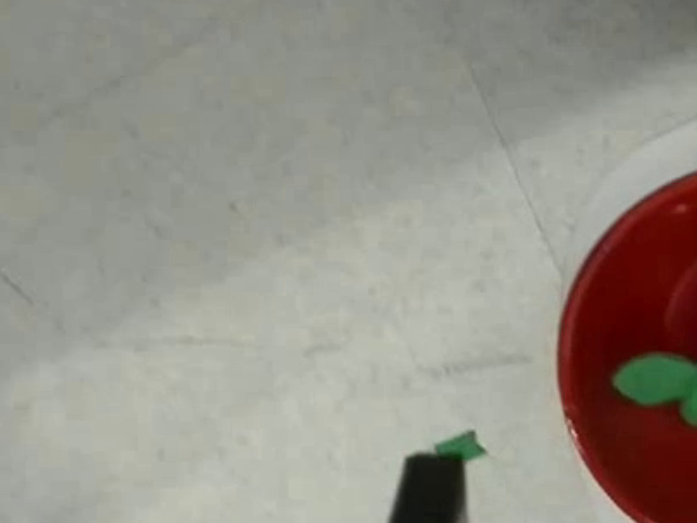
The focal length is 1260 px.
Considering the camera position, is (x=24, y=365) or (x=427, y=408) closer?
(x=427, y=408)

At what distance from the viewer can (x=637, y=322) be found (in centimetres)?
49.8

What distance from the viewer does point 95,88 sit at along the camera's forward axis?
45.58 inches

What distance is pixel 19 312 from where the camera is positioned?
121.8 centimetres

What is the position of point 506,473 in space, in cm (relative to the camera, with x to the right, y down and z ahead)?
(13.3, 18.0, 105.5)

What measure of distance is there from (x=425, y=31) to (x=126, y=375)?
41.6 centimetres

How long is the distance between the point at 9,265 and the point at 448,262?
1.358 feet

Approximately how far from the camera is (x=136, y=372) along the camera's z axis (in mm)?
1182

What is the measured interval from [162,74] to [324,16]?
155 millimetres

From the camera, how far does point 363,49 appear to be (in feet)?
3.470

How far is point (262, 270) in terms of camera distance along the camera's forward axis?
3.672ft

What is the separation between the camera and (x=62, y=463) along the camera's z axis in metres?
1.228

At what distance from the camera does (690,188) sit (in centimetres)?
45.1

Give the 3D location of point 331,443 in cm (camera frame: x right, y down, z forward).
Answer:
(-1.4, 15.9, 111.7)

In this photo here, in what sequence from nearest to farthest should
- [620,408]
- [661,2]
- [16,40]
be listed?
[620,408] → [661,2] → [16,40]

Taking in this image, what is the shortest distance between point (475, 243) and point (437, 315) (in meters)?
0.071

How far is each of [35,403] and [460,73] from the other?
0.509m

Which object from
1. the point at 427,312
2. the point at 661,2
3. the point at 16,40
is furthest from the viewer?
the point at 16,40

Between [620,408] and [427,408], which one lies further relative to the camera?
[427,408]

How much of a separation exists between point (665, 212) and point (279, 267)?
2.200 feet

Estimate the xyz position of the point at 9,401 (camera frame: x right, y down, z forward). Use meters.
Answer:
(-0.305, 0.132, 1.238)

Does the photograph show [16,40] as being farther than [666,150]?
Yes

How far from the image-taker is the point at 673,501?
48.3 centimetres
